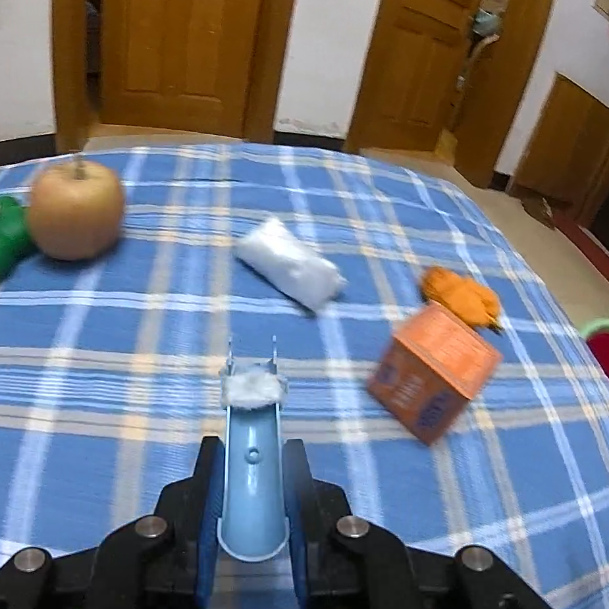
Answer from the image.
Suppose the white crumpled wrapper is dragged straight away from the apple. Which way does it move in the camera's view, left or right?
right
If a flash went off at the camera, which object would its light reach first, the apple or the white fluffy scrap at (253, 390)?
the white fluffy scrap
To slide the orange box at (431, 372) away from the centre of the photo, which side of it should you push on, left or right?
left
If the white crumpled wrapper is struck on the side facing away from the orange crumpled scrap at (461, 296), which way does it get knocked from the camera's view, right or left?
right
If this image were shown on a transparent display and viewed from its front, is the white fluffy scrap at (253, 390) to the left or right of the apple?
right
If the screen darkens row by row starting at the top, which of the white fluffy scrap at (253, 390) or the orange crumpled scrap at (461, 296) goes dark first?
the orange crumpled scrap
